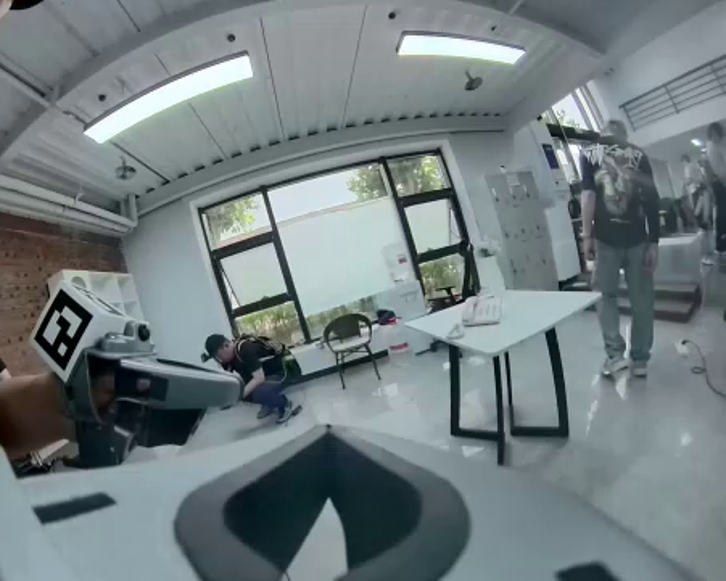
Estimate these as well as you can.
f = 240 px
Quick one: depth of the telephone at 482,313?
=> 101cm, roughly.
Depth reading at the surface at 359,234?
=> That's 325cm.
Work out how far the surface at 261,210 is from the camera's viewpoint.
=> 300cm, roughly.
What's the z-distance of the surface at 127,271 from the camera?
=> Approximately 235cm.
